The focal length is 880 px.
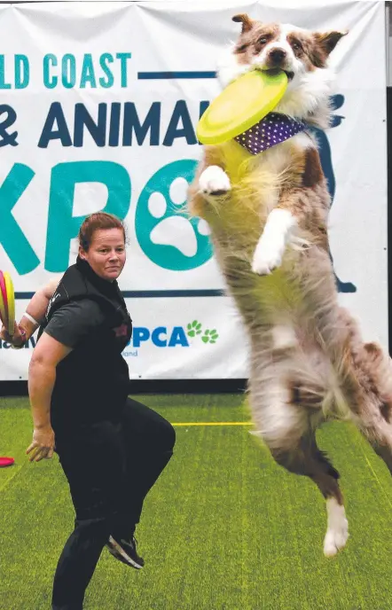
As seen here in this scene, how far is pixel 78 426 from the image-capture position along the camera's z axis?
3602 millimetres

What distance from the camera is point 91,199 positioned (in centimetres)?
826

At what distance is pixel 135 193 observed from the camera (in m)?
8.20

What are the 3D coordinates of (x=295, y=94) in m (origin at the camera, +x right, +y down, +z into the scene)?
(0.33, -0.69, 2.91)

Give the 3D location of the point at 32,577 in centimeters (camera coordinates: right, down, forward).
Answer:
(-80, 134, 435)

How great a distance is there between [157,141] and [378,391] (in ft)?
18.0

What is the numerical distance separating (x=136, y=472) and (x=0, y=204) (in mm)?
4910

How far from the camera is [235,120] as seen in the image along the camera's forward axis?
9.07 ft

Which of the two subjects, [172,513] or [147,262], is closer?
[172,513]

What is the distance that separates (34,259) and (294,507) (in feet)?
13.2

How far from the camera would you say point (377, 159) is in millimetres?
8078

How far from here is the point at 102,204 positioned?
27.1 ft

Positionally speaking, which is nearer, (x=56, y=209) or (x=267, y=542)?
(x=267, y=542)

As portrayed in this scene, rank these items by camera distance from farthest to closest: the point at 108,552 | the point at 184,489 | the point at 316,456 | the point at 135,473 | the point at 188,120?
the point at 188,120 → the point at 184,489 → the point at 108,552 → the point at 135,473 → the point at 316,456

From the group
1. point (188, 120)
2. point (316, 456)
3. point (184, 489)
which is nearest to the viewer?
point (316, 456)

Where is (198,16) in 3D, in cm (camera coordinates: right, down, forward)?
(2, -262, 803)

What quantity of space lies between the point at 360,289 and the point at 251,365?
516 centimetres

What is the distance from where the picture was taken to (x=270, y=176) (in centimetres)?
286

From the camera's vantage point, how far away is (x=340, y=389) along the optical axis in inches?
118

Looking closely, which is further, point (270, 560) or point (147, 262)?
point (147, 262)

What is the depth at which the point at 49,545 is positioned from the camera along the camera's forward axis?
4809 millimetres

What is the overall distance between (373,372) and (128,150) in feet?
18.1

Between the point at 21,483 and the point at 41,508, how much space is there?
575 millimetres
